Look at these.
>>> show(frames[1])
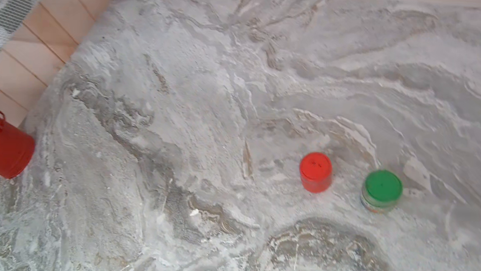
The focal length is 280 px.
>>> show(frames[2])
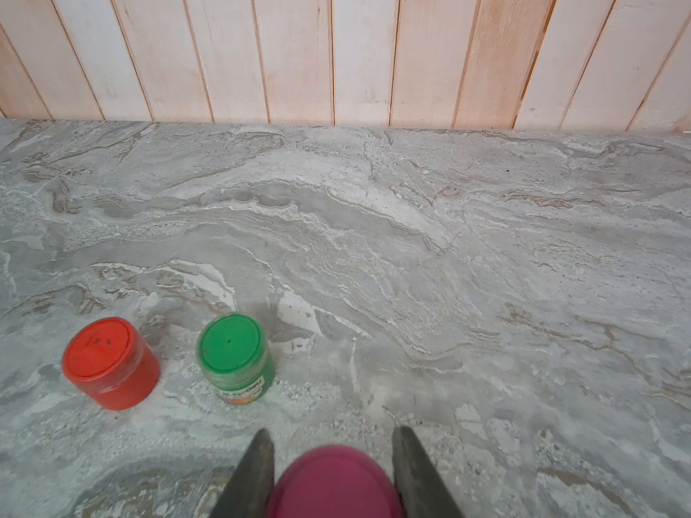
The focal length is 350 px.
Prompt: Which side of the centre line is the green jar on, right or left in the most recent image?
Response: left

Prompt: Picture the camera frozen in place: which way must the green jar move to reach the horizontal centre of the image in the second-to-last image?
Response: left

